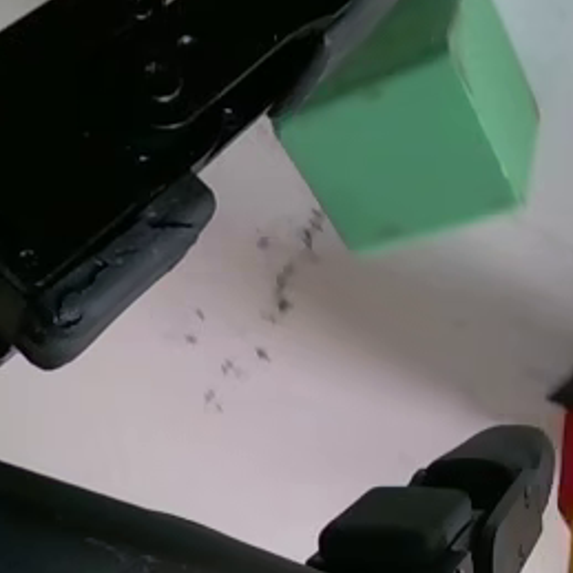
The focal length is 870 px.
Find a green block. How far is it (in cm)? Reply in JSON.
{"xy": [412, 140], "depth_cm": 21.0}
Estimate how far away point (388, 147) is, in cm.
21.2
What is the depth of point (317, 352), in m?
0.338
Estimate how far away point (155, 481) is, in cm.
42.7
